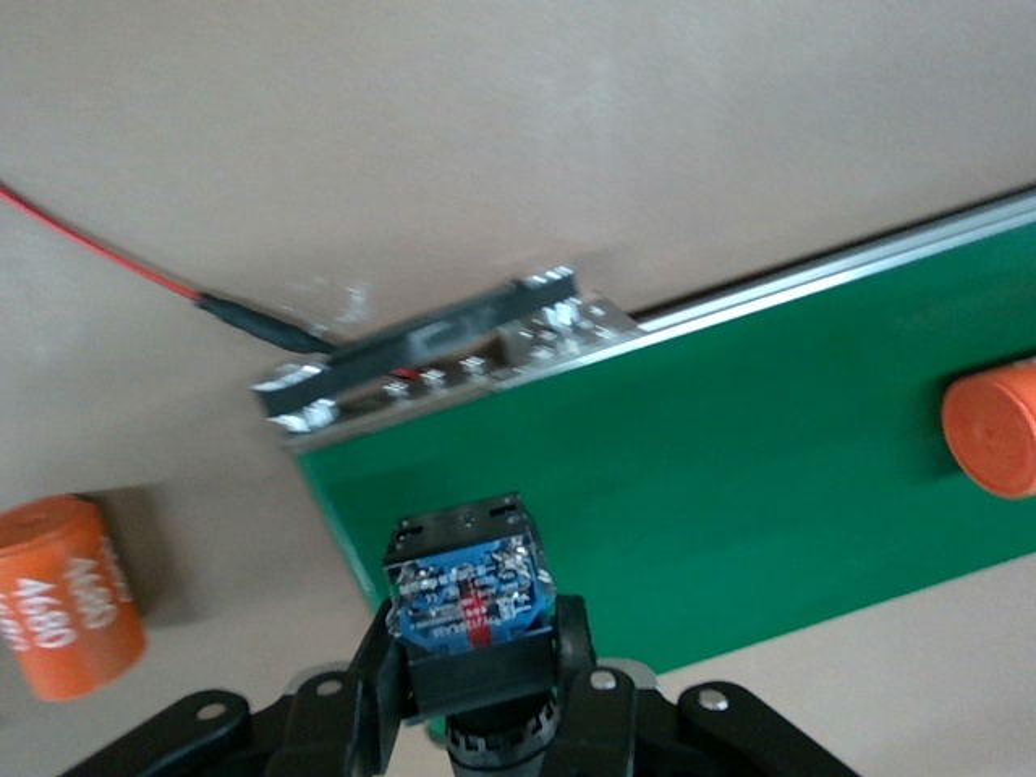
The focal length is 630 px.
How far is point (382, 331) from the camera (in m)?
0.28
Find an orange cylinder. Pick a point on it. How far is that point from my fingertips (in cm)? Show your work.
Where the fingertips would meet: pixel (483, 632), depth ≈ 16.4 cm
Orange cylinder: pixel (70, 622), depth ≈ 26.8 cm
Ahead = object depth − fingertip depth = 26.8 − 16.4 = 10.4 cm
Right of the fingertips ≈ -18.5 cm
Down from the fingertips ≈ 3.6 cm
Distance = √(ahead² + right² + down²) = √(10.4² + (-18.5)² + 3.6²) = 21.5 cm
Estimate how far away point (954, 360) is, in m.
0.24
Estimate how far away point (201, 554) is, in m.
0.31
